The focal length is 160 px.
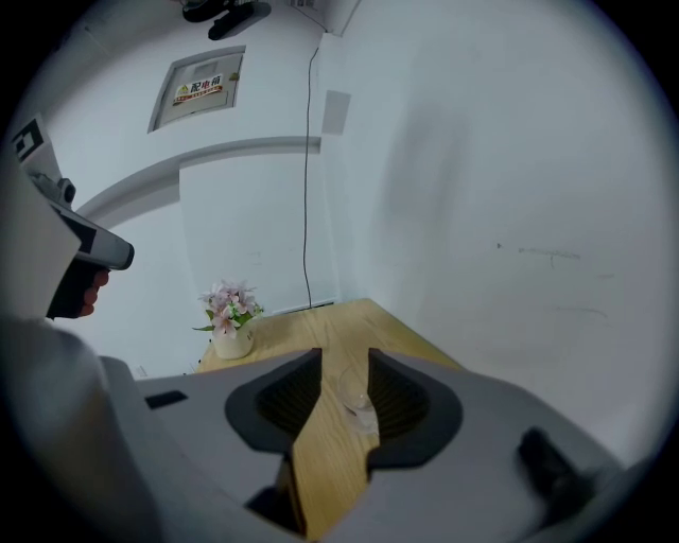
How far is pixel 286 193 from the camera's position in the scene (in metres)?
0.663

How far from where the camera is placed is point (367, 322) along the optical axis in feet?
1.676

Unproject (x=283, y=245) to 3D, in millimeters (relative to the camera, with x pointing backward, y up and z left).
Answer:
(-701, 110, 258)

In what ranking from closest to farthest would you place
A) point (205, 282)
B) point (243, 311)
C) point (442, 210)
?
point (442, 210)
point (243, 311)
point (205, 282)

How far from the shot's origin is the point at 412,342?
398 millimetres

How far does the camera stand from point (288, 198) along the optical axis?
67.0 cm

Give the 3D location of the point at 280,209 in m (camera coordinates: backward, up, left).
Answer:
(-0.667, 0.269, 0.267)

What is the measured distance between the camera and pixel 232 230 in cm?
61.0

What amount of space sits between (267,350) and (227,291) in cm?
19.1

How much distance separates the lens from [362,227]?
63.7 centimetres

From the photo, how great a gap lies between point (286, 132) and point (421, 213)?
2.179 feet

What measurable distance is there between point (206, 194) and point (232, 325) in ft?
1.983

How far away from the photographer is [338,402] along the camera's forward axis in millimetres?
244

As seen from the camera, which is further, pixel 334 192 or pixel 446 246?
pixel 334 192

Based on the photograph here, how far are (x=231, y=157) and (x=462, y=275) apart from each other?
92.5 cm

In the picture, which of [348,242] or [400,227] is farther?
[348,242]

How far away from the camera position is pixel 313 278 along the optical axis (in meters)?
0.779

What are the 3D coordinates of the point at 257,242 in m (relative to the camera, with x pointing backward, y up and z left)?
(-0.657, 0.121, 0.368)

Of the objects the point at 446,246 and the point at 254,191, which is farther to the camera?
the point at 254,191

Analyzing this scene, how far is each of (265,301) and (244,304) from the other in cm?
37.7

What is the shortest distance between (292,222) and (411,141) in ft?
1.830

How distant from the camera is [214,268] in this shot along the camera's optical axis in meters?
0.605

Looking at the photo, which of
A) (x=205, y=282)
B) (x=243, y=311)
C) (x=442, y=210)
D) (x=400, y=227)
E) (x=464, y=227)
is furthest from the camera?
(x=205, y=282)
